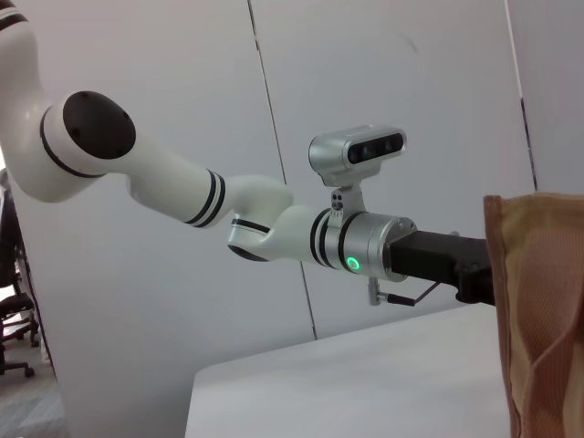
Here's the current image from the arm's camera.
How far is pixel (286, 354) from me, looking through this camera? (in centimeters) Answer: 81.0 centimeters.
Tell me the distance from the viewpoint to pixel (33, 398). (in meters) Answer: 2.710 meters.
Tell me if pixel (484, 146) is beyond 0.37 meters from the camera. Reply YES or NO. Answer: YES.
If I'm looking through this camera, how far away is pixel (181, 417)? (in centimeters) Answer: 84.8 centimeters.
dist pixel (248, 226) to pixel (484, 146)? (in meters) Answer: 0.469 meters.
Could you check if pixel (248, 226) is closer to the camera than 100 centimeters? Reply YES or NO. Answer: YES.
